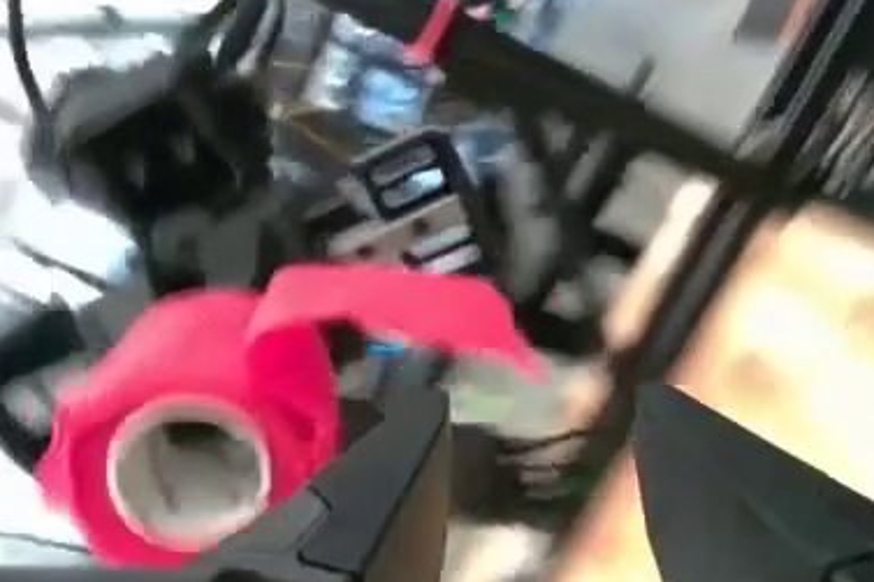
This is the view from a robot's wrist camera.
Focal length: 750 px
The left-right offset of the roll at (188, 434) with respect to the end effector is 6.7cm to the left.
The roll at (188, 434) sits 14.4cm from the camera.
